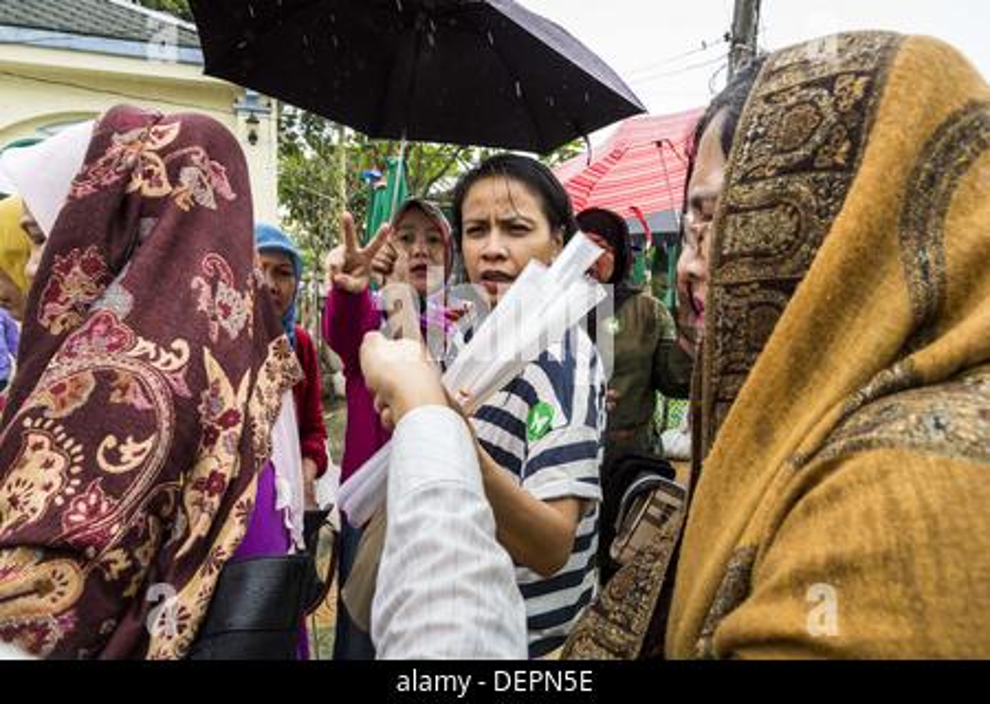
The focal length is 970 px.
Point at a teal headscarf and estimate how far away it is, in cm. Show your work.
Location: (284, 249)
Opposite edges: (271, 225), (293, 348)
Apparent size = √((293 - 271)² + (348 - 225)²) = 125 px
Actual size ≈ 30.3 cm
Distance = focal length · actual size / apparent size = 970 · 30.3 / 125 = 235.1 cm
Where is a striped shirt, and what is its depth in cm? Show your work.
Location: (555, 469)
Opposite edges: (551, 346), (559, 645)
Apparent size = √((559 - 551)² + (645 - 346)²) = 299 px
Actual size ≈ 46.6 cm
Distance = focal length · actual size / apparent size = 970 · 46.6 / 299 = 151.2 cm
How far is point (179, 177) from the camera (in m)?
1.273
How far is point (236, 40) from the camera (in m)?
2.333
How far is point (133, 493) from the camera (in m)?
1.159
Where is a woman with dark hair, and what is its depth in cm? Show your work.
Location: (537, 401)
Opposite edges: (507, 155), (564, 639)
Apparent size = √((564 - 507)² + (639 - 155)²) = 487 px
Actual size ≈ 76.1 cm
Distance = focal length · actual size / apparent size = 970 · 76.1 / 487 = 151.6 cm
